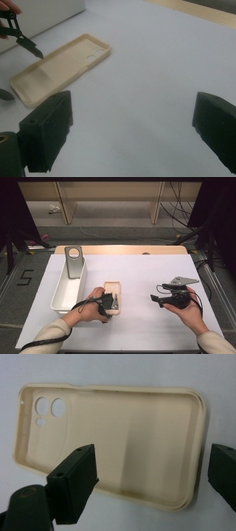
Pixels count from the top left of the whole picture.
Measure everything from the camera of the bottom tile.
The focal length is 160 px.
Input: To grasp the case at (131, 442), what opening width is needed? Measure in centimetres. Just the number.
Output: 8.8
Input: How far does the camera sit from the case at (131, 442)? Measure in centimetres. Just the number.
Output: 12.7
